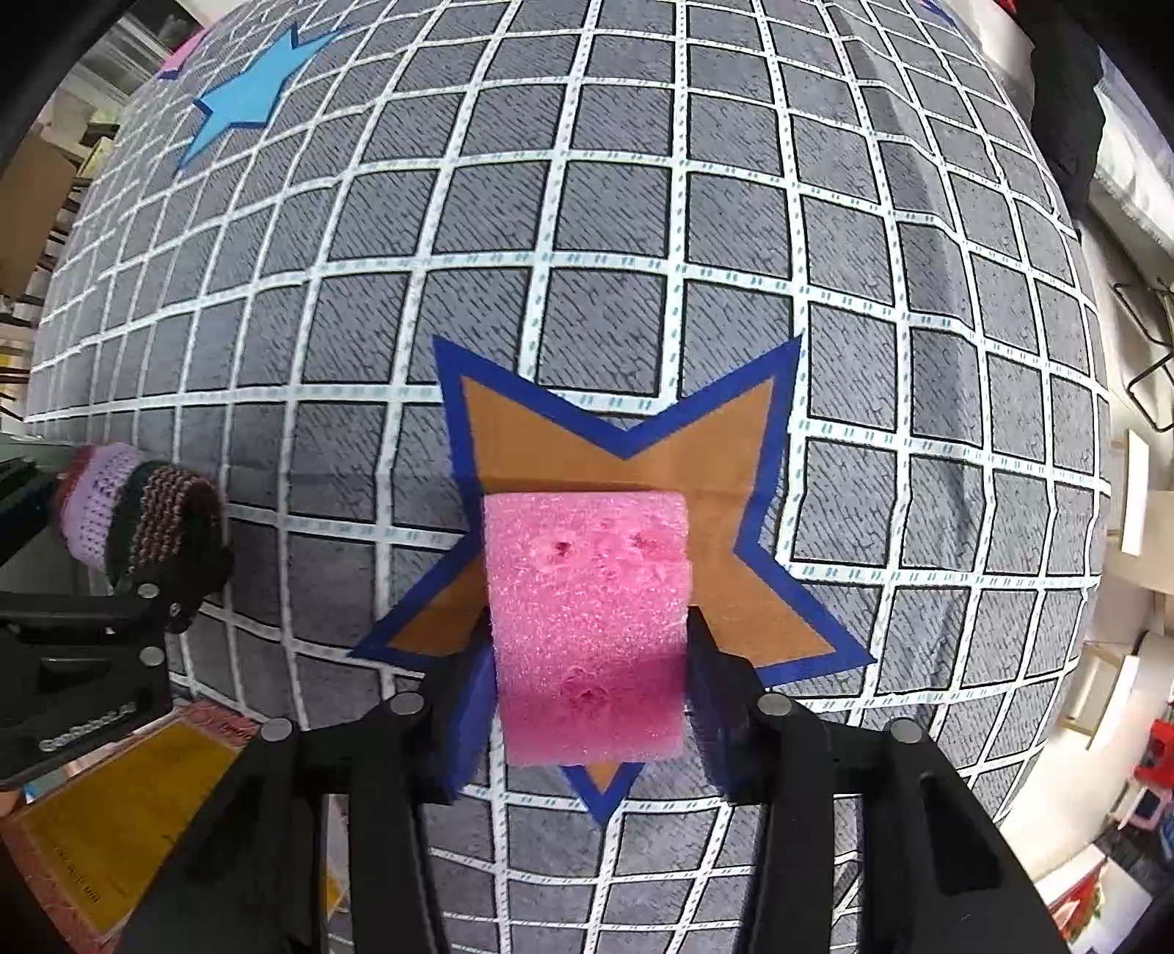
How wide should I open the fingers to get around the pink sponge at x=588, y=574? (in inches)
1.8 in
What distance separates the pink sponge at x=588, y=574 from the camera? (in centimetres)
10.4 cm
